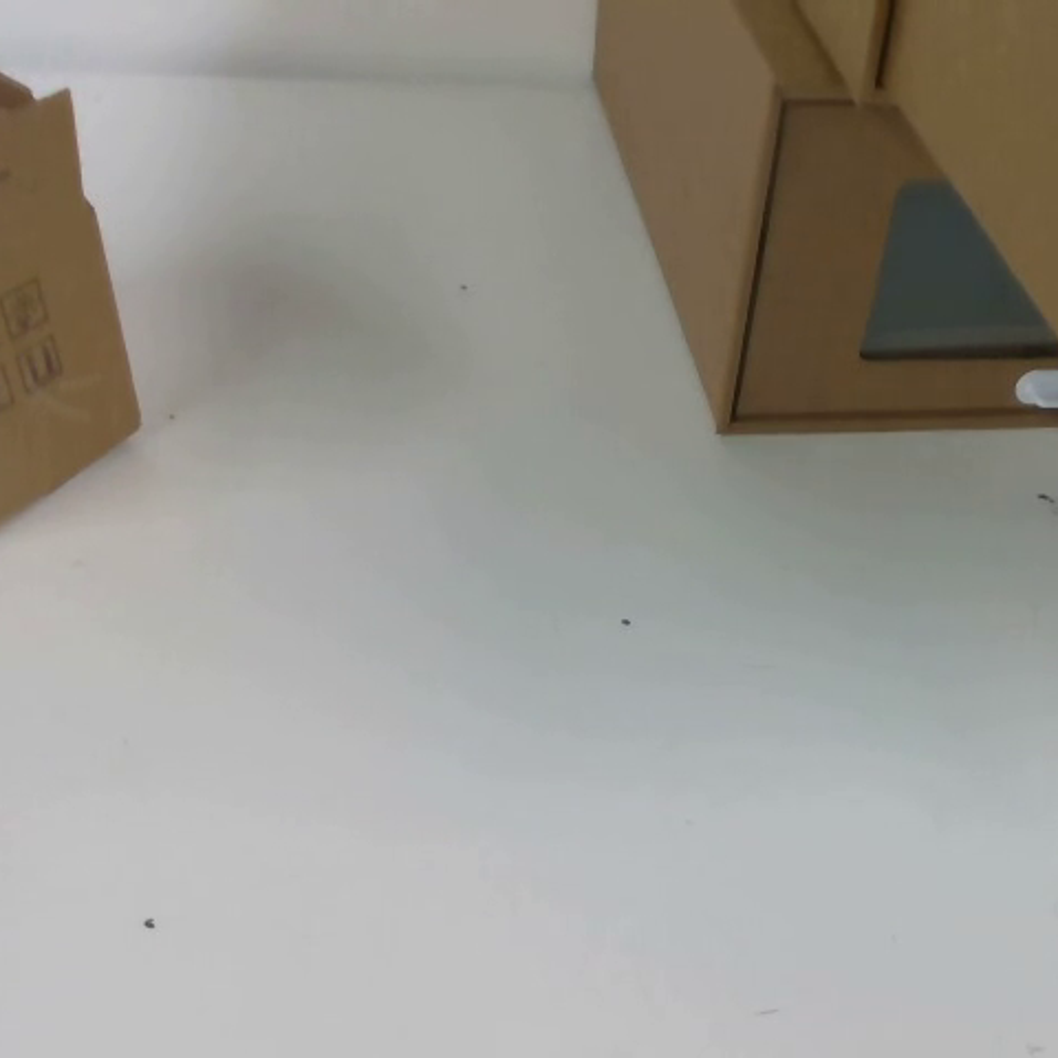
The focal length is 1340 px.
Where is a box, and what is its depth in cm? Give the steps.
Location: (60, 397)
Opposite edges: (61, 95), (61, 483)
Size in the image = 483 - 95 = 388 px
True size ≈ 13.2 cm
Distance = focal length × true size / size in the image = 1340 × 13.2 / 388 = 45.6 cm
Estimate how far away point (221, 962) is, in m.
0.34
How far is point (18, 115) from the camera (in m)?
0.39
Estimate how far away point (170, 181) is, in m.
0.64
